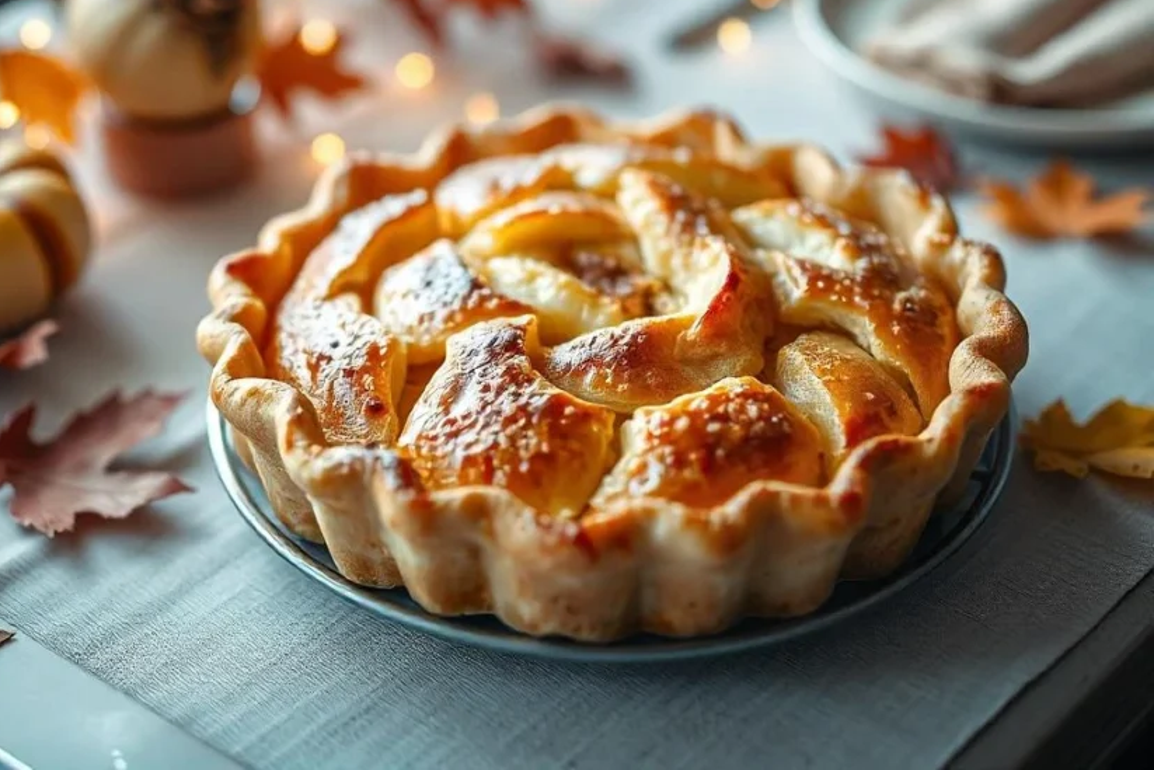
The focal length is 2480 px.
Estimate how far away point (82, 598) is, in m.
0.79
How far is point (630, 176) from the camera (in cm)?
85.8
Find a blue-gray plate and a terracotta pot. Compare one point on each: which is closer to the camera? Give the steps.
Blue-gray plate: pixel (637, 647), depth ≈ 73.2 cm
Terracotta pot: pixel (177, 152), depth ≈ 98.1 cm
Depths: 73.2 < 98.1
Closer: blue-gray plate
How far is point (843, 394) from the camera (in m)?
0.76
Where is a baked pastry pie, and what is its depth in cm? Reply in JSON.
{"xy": [612, 373], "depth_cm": 76.8}
